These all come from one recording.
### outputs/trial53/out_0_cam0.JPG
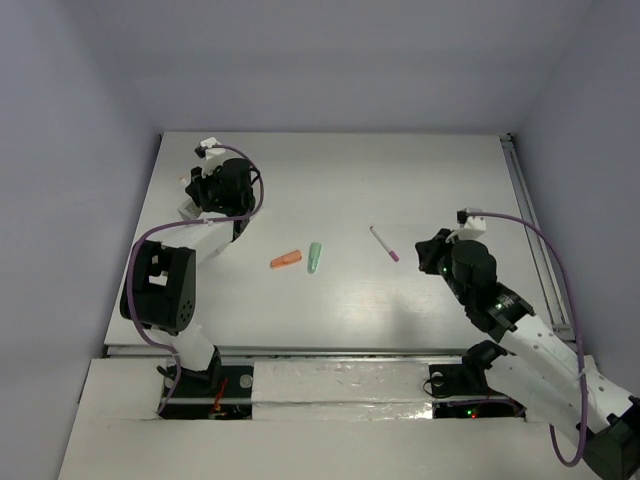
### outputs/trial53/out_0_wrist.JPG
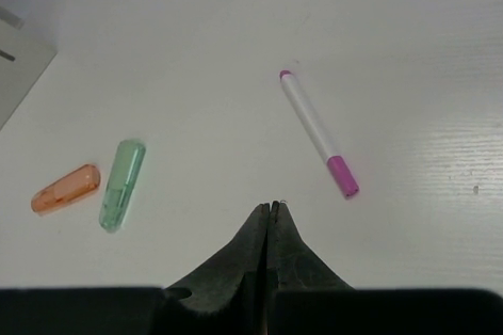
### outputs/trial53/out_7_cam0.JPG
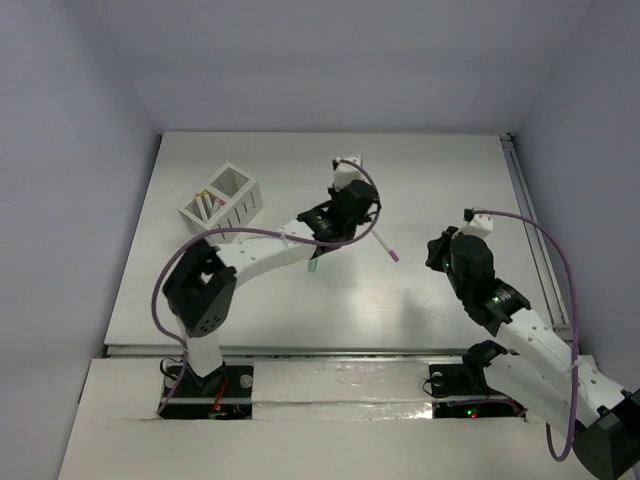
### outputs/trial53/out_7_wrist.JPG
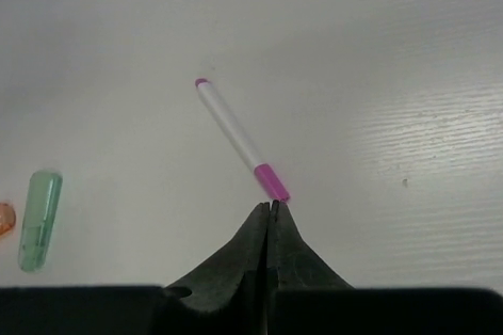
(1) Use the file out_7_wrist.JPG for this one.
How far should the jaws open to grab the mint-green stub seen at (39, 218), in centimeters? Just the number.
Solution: 2.6
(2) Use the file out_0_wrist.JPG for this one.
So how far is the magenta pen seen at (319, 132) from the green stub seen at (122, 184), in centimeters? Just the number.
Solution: 19.0
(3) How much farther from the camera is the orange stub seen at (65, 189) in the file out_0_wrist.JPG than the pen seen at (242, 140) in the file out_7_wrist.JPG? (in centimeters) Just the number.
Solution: 9.6
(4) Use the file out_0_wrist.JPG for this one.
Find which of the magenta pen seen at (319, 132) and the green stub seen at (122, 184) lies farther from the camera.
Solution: green stub
